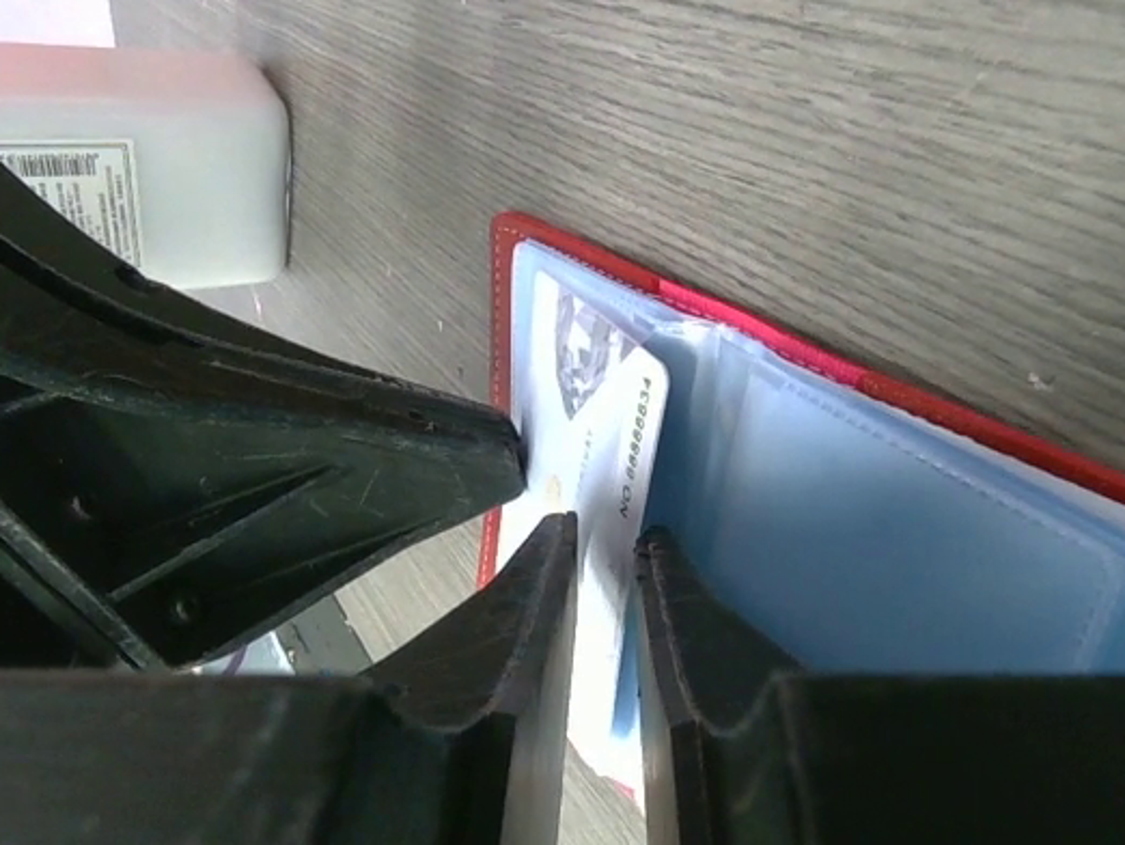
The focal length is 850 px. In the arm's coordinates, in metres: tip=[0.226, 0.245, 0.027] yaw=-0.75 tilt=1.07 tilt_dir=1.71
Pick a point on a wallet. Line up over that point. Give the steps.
Wallet: at (889, 531)
Going straight down, the gripper lands at: (625, 530)
Offset right in the image ≈ 0.050 m
Offset up in the image ≈ 0.017 m
Image right, in the arm's axes = (cos(yaw), sin(yaw)) = (cos(-0.75), sin(-0.75)) = (0.732, -0.682)
Image up, in the arm's axes = (-sin(yaw), cos(yaw)) = (0.682, 0.732)
Move = offset right * image right + offset up * image up = 0.050 * (0.732, -0.682) + 0.017 * (0.682, 0.732) = (0.048, -0.022) m
Target = tip + move = (0.226, 0.245) + (0.048, -0.022) = (0.274, 0.223) m
Length of the move = sqrt(0.048^2 + (-0.022)^2) = 0.053 m
Already lined up (within 0.02 m)? 0.053 >= 0.02, so no
